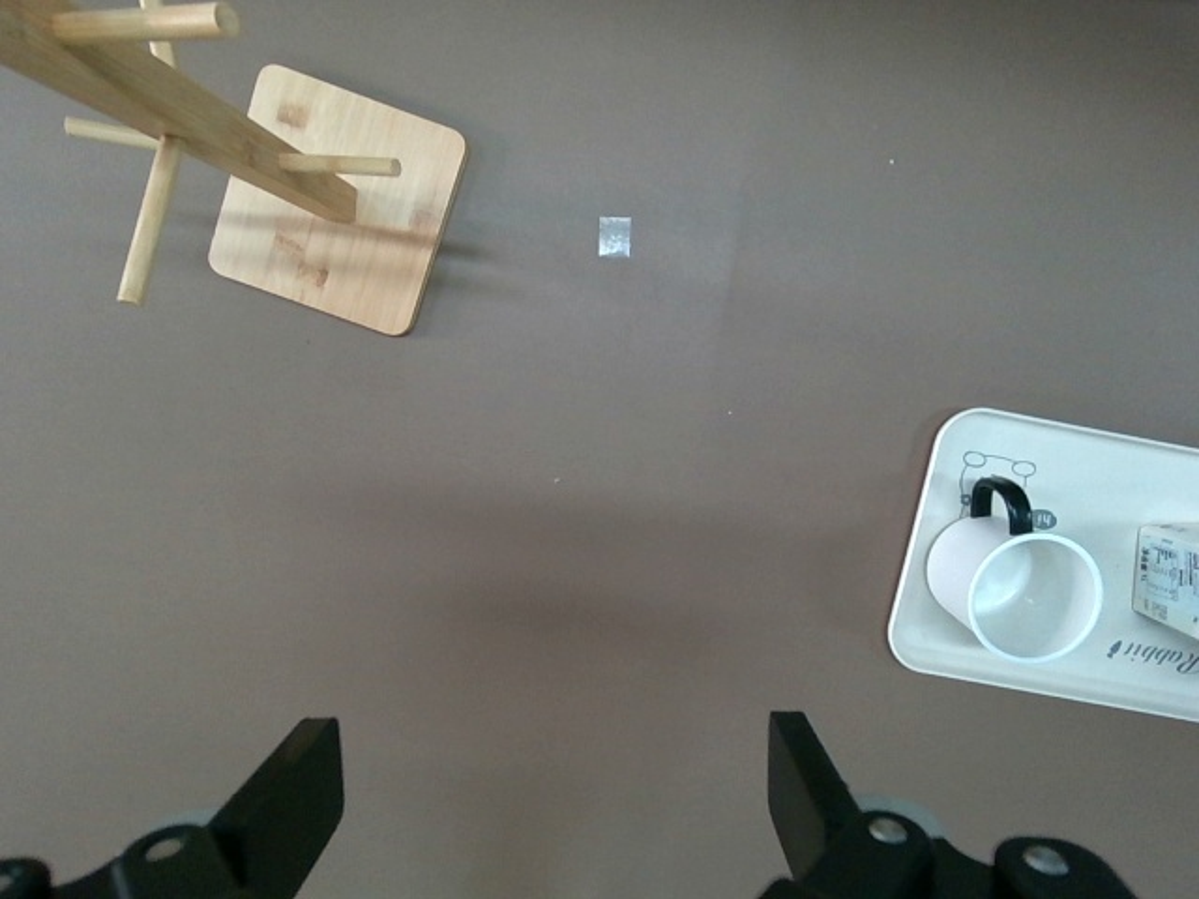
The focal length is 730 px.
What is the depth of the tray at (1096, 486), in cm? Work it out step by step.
Physical span ≈ 22.1 cm
Edge pixels: (1039, 693), (1087, 430)
Apparent span = √((1087 − 1039)² + (693 − 430)²) = 267 px
Distance from the camera = focal length × physical span / apparent span = 730 × 22.1 / 267 = 60.4 cm
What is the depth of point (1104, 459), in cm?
57.3
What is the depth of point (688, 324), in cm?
56.5
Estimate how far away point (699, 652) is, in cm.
60.0
